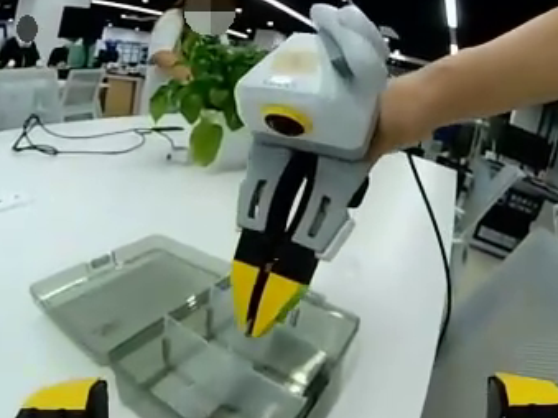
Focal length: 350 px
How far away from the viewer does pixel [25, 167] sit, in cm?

About 56.1 cm.

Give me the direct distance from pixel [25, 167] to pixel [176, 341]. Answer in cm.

About 58.1 cm.

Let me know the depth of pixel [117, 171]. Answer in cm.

About 62.4 cm.

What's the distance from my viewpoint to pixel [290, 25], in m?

About 5.245 m.

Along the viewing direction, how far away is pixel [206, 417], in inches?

About 7.9 in.

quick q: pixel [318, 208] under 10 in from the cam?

Yes.

